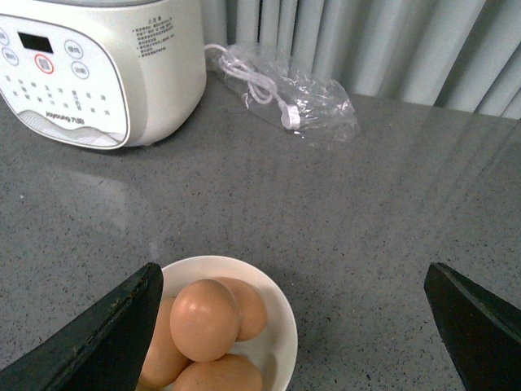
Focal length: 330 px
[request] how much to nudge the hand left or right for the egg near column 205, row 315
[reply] 4.0 centimeters left.
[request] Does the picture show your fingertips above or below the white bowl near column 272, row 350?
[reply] Above.
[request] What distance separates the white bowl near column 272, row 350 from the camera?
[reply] 22.9 centimeters.
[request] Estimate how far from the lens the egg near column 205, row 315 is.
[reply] 18.6 centimeters.
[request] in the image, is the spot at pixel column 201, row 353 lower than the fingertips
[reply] Yes.
